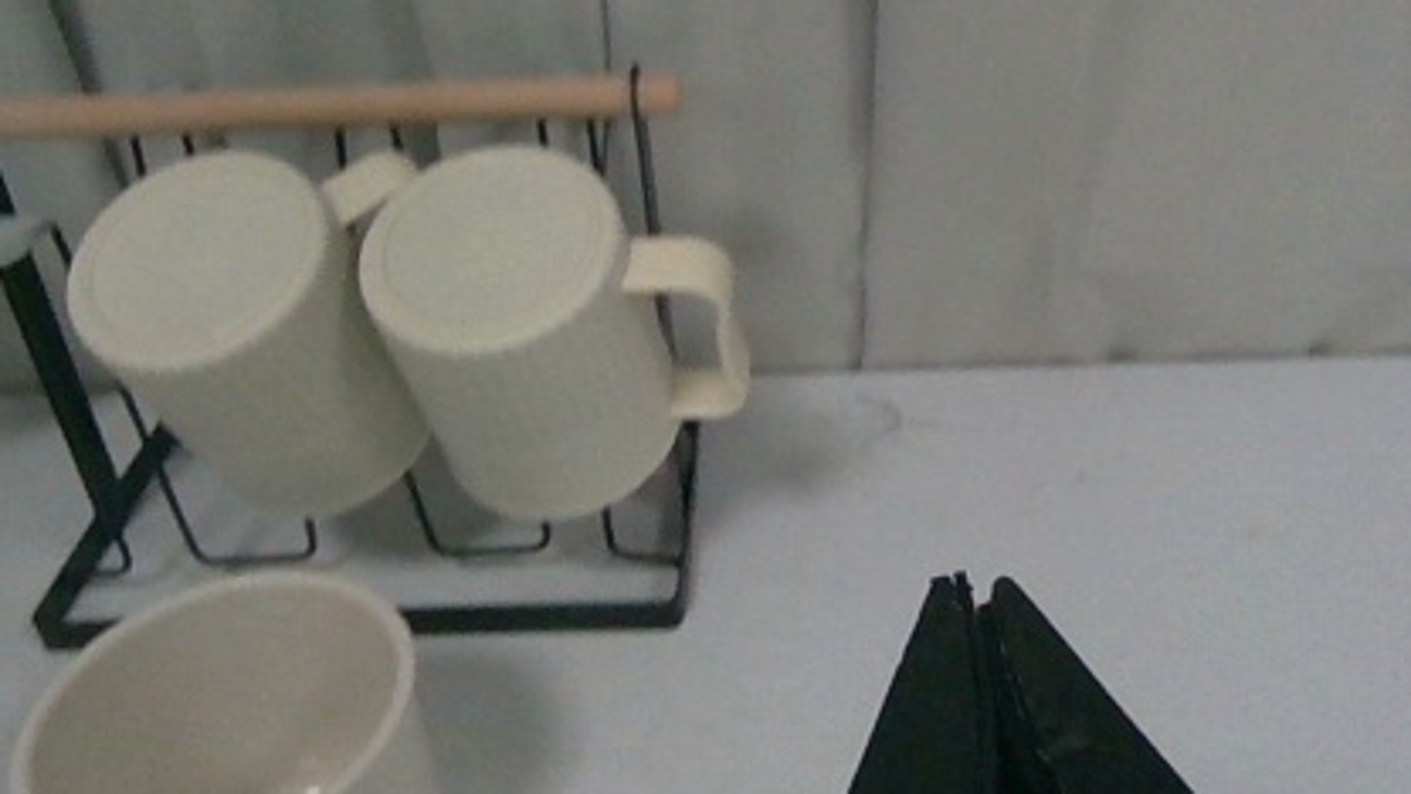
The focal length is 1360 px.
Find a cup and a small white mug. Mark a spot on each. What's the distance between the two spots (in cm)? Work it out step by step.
Cup: pixel (222, 768), depth: about 38.2 cm
Small white mug: pixel (510, 286), depth: about 36.8 cm
Offset in the image plane: about 16.2 cm
Depth offset = 38.2 - 36.8 = 1.4 cm
Total distance = sqrt(offset in the image plane^2 + depth offset^2) = sqrt(16.2^2 + 1.4^2) = 16.3 cm
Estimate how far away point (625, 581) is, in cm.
48.0
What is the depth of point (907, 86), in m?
0.49
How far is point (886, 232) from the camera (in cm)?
53.5
